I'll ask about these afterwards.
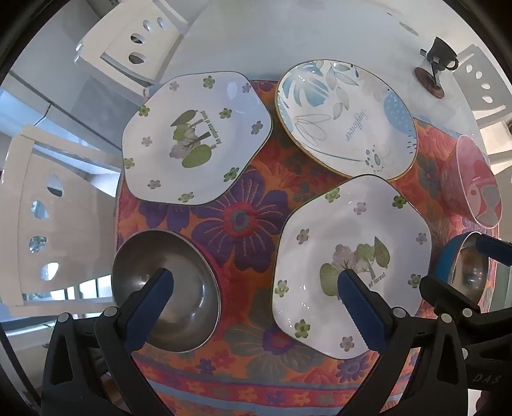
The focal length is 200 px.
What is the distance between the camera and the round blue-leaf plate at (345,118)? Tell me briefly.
222 mm or so.
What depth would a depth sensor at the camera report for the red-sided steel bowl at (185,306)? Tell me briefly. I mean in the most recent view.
About 204 mm.
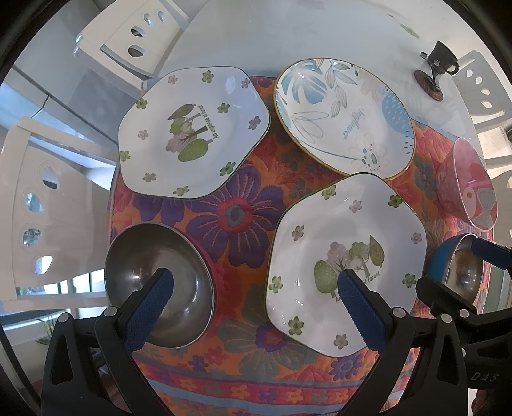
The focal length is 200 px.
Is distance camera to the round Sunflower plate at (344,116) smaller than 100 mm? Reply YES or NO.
NO.
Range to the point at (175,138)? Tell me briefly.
Depth: 224 mm.
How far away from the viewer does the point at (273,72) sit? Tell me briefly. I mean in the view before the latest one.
About 245 mm.
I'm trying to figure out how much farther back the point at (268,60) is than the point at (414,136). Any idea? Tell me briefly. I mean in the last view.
Close to 35 mm.
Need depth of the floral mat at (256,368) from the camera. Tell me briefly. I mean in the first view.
Estimated at 196 mm.
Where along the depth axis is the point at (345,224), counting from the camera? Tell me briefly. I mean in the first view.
203 mm, roughly.
